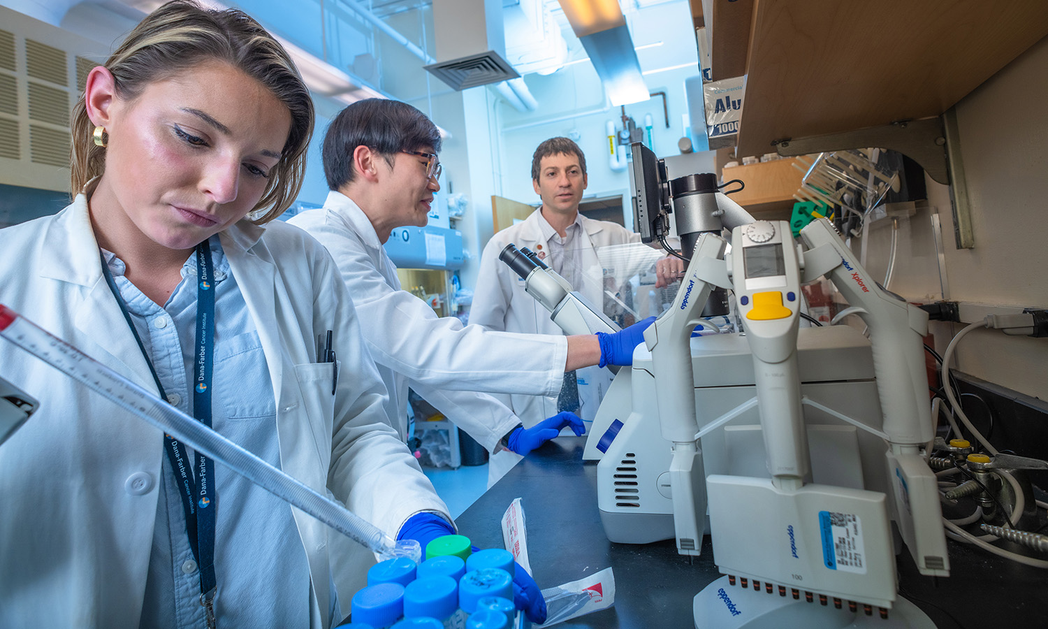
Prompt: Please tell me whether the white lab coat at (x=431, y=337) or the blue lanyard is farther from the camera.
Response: the white lab coat

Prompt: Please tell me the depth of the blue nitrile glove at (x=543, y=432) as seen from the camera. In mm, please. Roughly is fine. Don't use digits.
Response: one thousand one hundred twenty-nine millimetres

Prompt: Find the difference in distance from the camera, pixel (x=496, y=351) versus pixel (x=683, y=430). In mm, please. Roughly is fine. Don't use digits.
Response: four hundred eighteen millimetres

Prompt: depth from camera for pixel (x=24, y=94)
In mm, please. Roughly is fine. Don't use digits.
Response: one thousand three hundred nine millimetres

